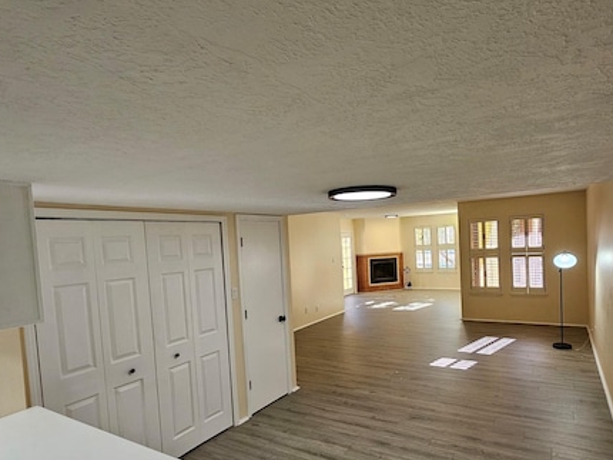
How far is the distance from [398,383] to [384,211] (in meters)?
4.96

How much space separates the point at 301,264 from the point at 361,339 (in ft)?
7.20

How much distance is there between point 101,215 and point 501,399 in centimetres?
378

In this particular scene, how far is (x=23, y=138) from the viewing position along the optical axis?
1218 millimetres

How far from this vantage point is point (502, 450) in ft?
9.25

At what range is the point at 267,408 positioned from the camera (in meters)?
4.05

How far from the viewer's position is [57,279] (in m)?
2.68

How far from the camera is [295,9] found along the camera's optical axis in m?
0.58

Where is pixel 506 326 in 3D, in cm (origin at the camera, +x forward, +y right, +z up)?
(670, 348, -168)

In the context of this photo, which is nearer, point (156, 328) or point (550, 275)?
point (156, 328)

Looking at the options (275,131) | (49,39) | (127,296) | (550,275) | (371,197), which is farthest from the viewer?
(550,275)

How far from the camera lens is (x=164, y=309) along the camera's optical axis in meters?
3.26

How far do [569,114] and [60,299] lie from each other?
2.84m

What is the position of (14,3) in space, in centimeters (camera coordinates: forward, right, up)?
(57, -35, 27)

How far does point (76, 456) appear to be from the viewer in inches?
68.1

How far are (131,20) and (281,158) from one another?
0.94 meters

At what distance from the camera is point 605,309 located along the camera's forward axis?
383cm

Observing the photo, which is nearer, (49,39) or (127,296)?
(49,39)

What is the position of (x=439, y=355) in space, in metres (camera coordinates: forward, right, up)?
(5.33, 1.83, -1.72)

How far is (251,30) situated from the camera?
25.2 inches

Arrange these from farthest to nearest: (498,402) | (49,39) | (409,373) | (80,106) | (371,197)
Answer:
(409,373), (498,402), (371,197), (80,106), (49,39)

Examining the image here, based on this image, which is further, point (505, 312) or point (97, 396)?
point (505, 312)

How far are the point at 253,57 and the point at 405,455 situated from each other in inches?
121
